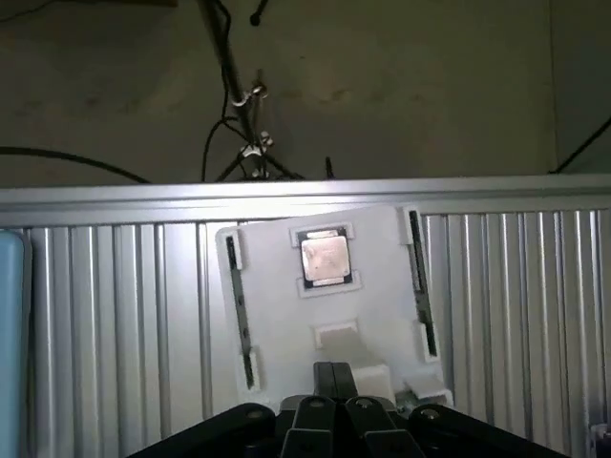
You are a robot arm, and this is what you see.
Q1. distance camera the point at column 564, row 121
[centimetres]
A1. About 127.5 centimetres.

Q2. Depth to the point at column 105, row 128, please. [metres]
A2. Around 1.197 metres.

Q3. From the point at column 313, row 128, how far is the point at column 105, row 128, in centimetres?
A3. Somewhere around 67.0 centimetres.

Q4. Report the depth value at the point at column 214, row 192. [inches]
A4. Its depth is about 14.2 inches.

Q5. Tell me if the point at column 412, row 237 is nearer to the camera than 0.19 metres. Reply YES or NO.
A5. NO

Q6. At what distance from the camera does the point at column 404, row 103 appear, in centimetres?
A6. Roughly 126.6 centimetres.

